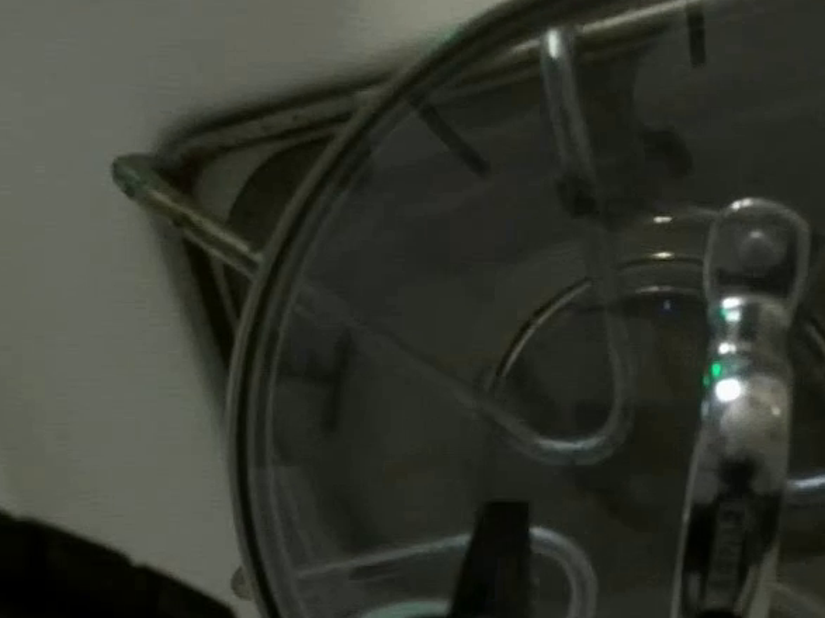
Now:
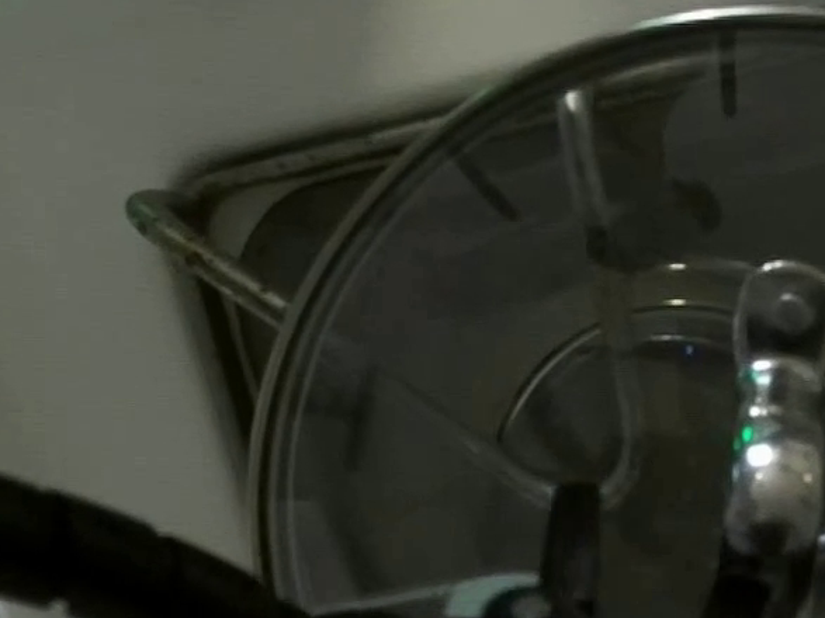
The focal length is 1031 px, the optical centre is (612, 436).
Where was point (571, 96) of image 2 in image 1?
[552, 42]
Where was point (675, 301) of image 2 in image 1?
[660, 254]
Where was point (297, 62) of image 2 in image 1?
[276, 23]
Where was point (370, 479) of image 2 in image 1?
[363, 440]
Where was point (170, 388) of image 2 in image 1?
[160, 354]
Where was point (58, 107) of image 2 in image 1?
[36, 74]
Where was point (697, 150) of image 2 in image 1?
[679, 103]
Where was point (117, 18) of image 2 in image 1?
out of view
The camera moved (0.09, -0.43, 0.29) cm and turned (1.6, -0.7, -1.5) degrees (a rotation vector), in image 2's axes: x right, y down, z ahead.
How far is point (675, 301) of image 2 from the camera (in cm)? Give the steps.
Match in image 1: (660, 254)
Lens distortion: small
Corrected for the turn = (660, 254) rotated by (-1.6, 0.7, 1.5) degrees = (677, 285)
Disparity in y = 285 - 301 = -16 px
Pixels from centre = 285 - 436 = -151 px
Depth = (focal length · move down - pixels from centre · move ahead) / disparity = (1031 · (-0.43) - (-151) · 0.29) / (-16) = (-443.33 - (-43.79)) / (-16) = -399.54 / (-16) = 25.0 cm
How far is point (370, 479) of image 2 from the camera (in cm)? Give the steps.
Match in image 1: (363, 440)
Lens distortion: small
Corrected for the turn = (363, 440) rotated by (-1.6, 0.7, 1.5) degrees = (376, 462)
Disparity in y = 462 - 479 = -17 px
Pixels from centre = 462 - 436 = 26 px
Depth = (focal length · move down - pixels from centre · move ahead) / disparity = (1031 · (-0.43) - 26 · 0.29) / (-17) = (-443.33 - 7.54) / (-17) = -450.87 / (-17) = 26.5 cm
